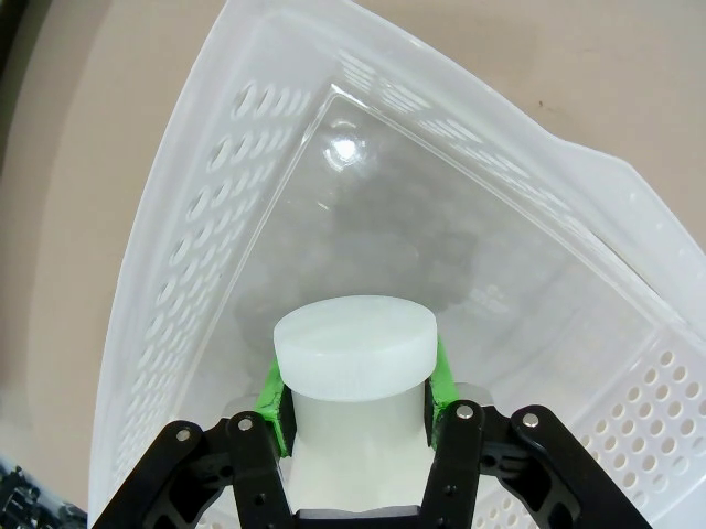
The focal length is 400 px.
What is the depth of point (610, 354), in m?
0.161
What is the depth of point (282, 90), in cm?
9.0
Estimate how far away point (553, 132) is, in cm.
12.4
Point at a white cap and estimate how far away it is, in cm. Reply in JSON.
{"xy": [356, 347], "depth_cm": 11.3}
